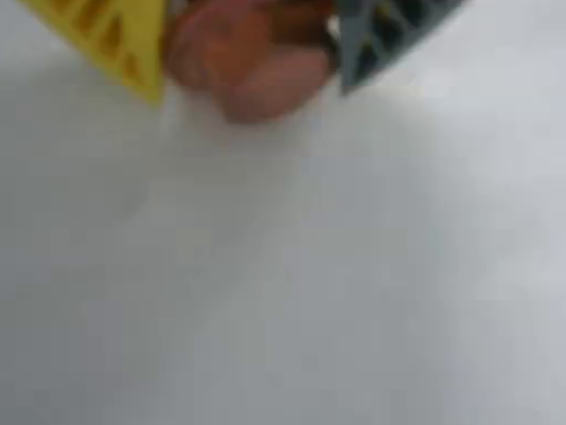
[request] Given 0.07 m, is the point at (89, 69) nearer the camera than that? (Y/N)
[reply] N
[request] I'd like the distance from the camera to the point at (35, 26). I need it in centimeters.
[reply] I'd estimate 13.7 cm.
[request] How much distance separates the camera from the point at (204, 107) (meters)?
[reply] 0.135 m from the camera.
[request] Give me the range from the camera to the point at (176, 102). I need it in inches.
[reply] Maybe 5.3 in.
